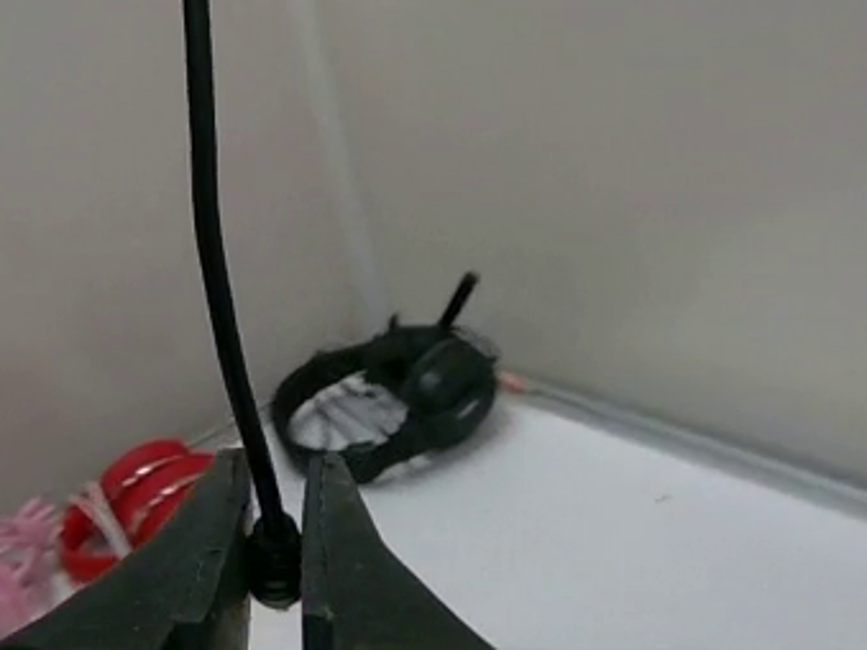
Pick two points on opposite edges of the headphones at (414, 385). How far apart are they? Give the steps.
True span ≈ 18.4 cm
Edges: (287, 455), (487, 346)
Span in the image = sqrt((487 - 287)^2 + (455 - 346)^2) = 228 px
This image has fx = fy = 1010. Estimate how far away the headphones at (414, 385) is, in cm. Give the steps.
Distance = focal length * true span / span in the image = 1010 * 18.4 / 228 = 81.5 cm
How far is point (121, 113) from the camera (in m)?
0.849
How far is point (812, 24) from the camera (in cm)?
58.7
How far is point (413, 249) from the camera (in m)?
0.984
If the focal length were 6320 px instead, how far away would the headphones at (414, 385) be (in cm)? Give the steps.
Distance = focal length * true span / span in the image = 6320 * 18.4 / 228 = 510.0 cm
